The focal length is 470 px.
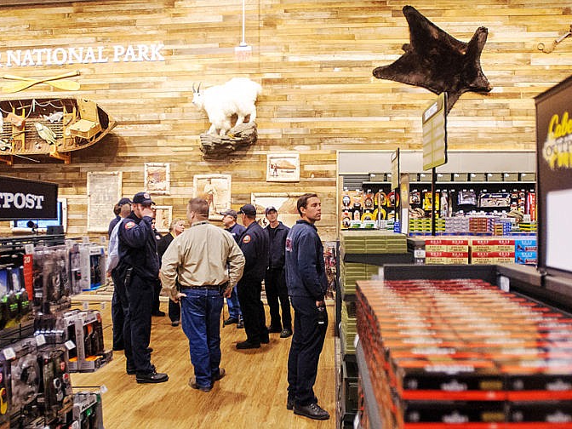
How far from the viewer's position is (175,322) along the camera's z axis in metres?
6.78

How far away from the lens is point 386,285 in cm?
139

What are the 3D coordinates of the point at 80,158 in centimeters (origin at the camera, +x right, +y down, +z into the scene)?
(-385, -104, 888)

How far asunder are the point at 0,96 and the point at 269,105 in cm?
526

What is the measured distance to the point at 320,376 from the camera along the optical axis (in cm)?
463

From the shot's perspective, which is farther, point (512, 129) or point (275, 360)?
point (512, 129)

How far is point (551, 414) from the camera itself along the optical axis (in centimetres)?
62

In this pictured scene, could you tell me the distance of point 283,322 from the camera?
20.5 ft

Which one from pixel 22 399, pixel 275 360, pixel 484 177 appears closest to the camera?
pixel 22 399

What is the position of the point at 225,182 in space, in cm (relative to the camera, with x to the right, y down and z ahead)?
(-108, -58, 858)

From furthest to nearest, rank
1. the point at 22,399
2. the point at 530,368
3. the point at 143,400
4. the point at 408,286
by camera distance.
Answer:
the point at 143,400 > the point at 22,399 > the point at 408,286 > the point at 530,368

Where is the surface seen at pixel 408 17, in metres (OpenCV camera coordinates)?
(0.93, -1.50, 3.61)

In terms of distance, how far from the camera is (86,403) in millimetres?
2697

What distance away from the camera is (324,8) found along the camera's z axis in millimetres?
8598

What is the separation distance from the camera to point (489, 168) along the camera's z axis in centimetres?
800

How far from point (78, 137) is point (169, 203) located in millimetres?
1950

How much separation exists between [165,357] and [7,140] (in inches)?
230

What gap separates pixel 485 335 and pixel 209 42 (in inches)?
344

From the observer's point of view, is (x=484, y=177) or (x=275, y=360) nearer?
(x=275, y=360)

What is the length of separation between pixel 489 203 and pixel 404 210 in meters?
5.24

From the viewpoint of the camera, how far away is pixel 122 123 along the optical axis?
8.85 metres

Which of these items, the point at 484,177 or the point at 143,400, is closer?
the point at 143,400

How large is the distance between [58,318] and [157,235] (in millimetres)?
4795
